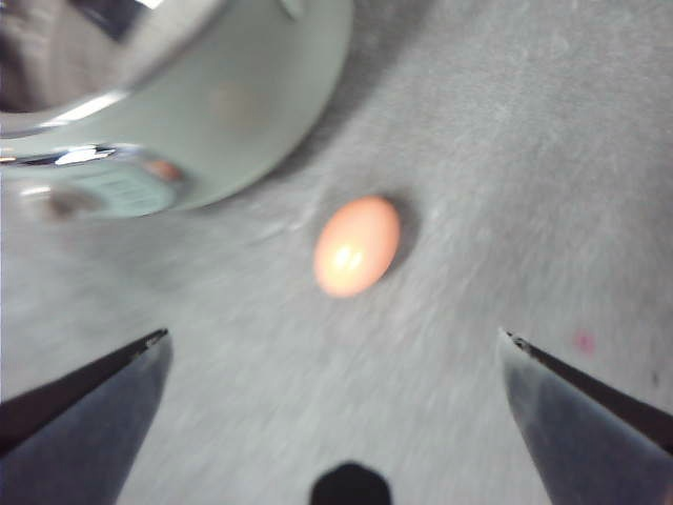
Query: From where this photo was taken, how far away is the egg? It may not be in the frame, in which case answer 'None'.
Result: The distance between the lens and the egg is 26.0 cm.
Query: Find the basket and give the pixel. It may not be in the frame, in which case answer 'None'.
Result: None
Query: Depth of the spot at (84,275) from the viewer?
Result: The z-distance from the camera to the spot at (84,275) is 33.6 cm.
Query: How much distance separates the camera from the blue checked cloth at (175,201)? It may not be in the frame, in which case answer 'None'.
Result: None
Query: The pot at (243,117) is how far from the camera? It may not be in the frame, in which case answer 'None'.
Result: In this image, the depth of the pot at (243,117) is roughly 24.1 cm.
